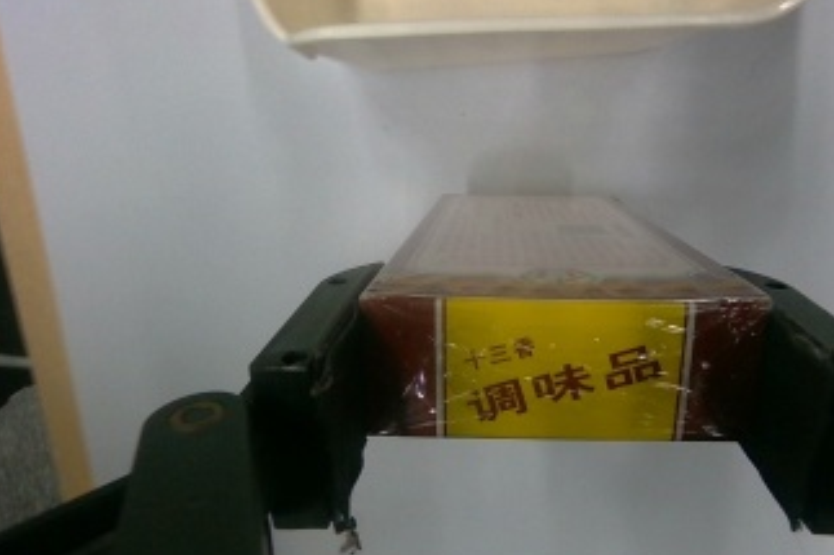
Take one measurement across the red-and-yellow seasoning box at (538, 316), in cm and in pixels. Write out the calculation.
Physical size ≈ 5.2 cm
Endpoints: (364, 313), (765, 322)
Size in the image = √((765 - 364)² + (322 - 313)²) = 401 px
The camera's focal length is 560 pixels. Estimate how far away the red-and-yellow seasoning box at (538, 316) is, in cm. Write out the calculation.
Depth = focal length × physical size / size in the image = 560 × 5.2 / 401 = 7.3 cm
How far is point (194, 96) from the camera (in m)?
0.211
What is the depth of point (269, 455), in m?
0.067
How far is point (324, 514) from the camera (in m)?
0.070
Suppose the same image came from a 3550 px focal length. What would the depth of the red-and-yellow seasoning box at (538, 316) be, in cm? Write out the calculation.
Depth = focal length × physical size / size in the image = 3550 × 5.2 / 401 = 46.0 cm
